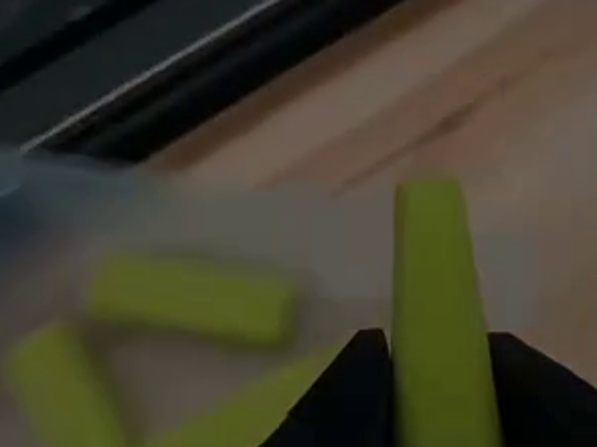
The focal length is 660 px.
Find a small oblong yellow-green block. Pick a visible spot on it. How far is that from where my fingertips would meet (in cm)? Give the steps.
Where the fingertips would meet: at (441, 361), depth ≈ 11.0 cm
Small oblong yellow-green block: at (166, 292), depth ≈ 23.7 cm
Forward = object depth − fingertip depth = 23.7 − 11.0 = 12.7 cm
Right of the fingertips ≈ -8.8 cm
Down from the fingertips ≈ -0.3 cm
Straight-line distance = √(forward² + right² + down²) = √(12.7² + (-8.8)² + (-0.3)²) = 15.5 cm
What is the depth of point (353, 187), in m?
0.26
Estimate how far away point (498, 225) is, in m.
0.25
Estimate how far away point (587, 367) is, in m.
0.23
